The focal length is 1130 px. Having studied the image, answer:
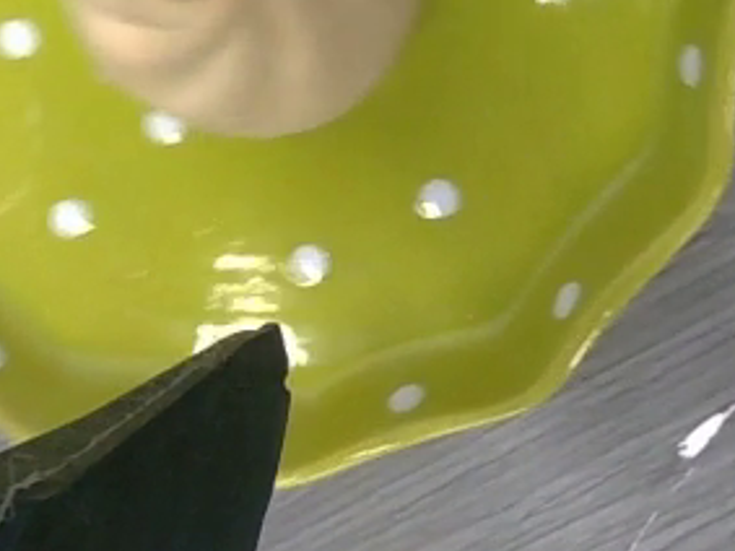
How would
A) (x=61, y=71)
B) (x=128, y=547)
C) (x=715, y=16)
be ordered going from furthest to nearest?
(x=61, y=71) → (x=715, y=16) → (x=128, y=547)

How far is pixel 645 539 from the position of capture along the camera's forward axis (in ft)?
0.749

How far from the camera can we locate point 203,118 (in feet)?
0.618

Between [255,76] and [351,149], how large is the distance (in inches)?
1.43

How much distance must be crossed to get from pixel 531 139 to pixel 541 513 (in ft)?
0.266

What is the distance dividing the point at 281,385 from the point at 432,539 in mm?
94

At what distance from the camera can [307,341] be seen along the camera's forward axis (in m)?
0.227

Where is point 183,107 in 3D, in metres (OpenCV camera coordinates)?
(-0.028, -0.027, 0.187)

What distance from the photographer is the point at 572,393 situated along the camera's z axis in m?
0.224

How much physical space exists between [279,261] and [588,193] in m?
0.062

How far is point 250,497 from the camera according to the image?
14.5 centimetres

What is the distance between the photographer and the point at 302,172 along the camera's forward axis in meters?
0.217

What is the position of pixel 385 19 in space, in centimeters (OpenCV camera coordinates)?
(0.4, -4.1, 18.0)

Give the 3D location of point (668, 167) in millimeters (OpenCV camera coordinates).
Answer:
(52, -19, 187)

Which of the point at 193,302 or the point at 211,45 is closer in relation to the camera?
the point at 211,45

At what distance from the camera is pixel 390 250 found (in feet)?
0.710

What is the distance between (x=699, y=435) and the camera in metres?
0.219

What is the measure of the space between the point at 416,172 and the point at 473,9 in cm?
3.2

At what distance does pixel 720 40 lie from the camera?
175 millimetres

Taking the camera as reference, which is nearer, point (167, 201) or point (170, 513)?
point (170, 513)

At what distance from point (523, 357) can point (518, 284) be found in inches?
0.58

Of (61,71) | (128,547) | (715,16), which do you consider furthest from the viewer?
(61,71)
